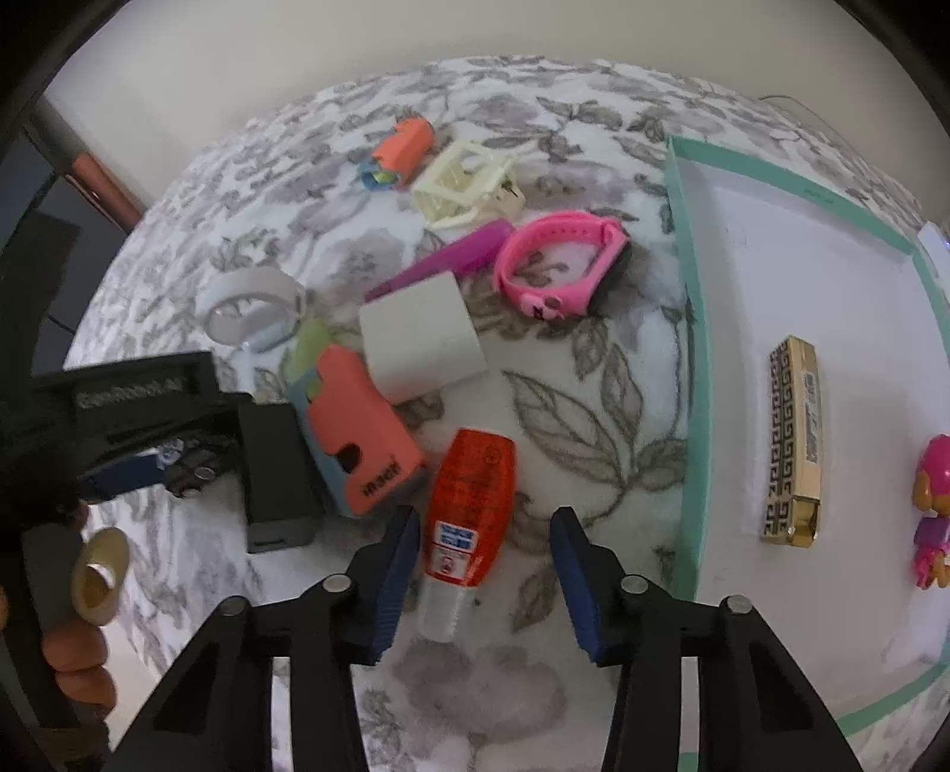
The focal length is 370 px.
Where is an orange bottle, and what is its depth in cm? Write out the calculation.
Location: (469, 505)
Opposite edges: (425, 529), (501, 545)
Span in pixels = √((501 − 425)² + (545 − 529)²) = 78 px
Physical span ≈ 2.6 cm
Depth = focal length × physical span / span in pixels = 370 × 2.6 / 78 = 12.3 cm
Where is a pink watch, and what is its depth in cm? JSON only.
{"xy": [559, 268], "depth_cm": 15.9}
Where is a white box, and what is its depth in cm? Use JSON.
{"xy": [422, 339], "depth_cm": 13.0}
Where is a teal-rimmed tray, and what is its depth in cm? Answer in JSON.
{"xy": [732, 384], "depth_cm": 12.5}
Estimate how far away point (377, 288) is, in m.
0.163
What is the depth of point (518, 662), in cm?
11.3
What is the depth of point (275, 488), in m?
0.112
